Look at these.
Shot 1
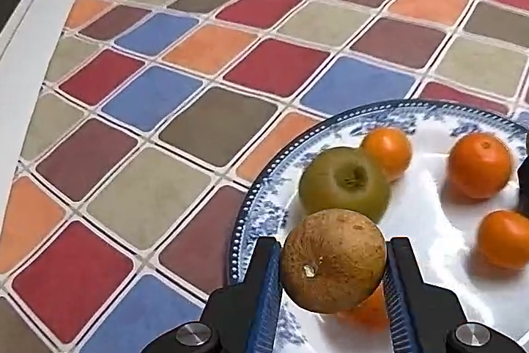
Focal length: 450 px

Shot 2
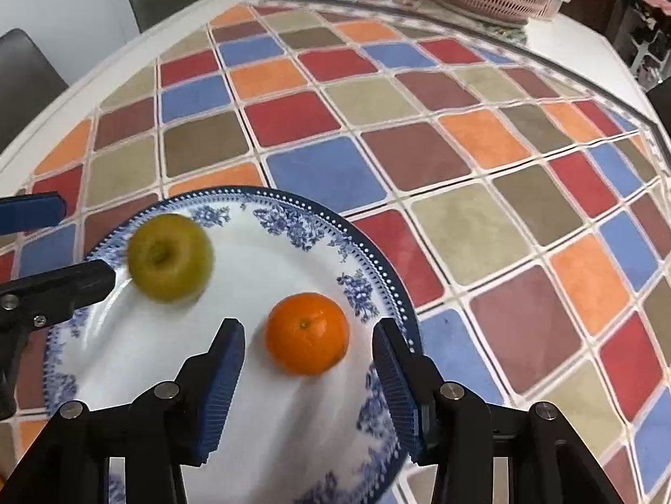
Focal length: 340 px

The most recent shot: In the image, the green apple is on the left.
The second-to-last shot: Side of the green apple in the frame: right.
